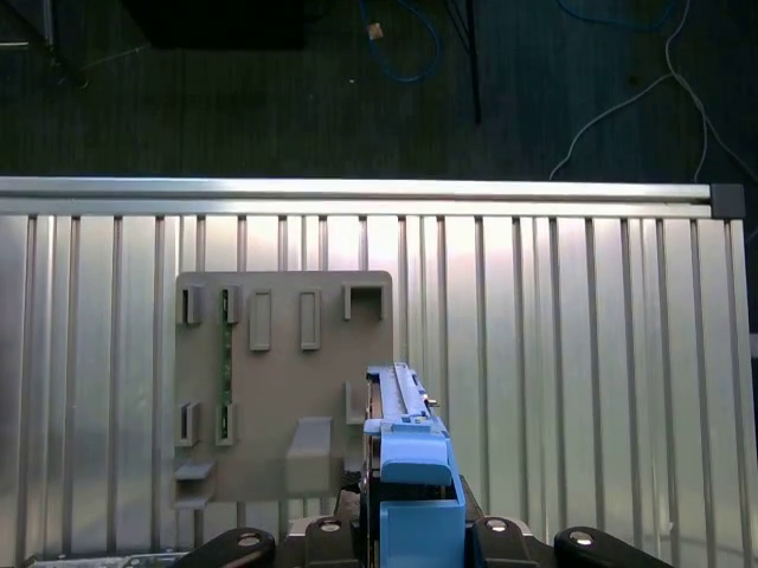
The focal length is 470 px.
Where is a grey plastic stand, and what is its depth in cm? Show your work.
Position in the image: (272, 375)
Edges: (283, 272), (283, 497)
Size in the image = 497 - 272 = 225 px
Actual size ~ 21.2 cm
Distance = focal length * actual size / size in the image = 470 * 21.2 / 225 = 44.3 cm
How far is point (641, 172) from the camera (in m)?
1.365
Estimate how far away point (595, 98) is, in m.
1.370
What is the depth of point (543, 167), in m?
1.335
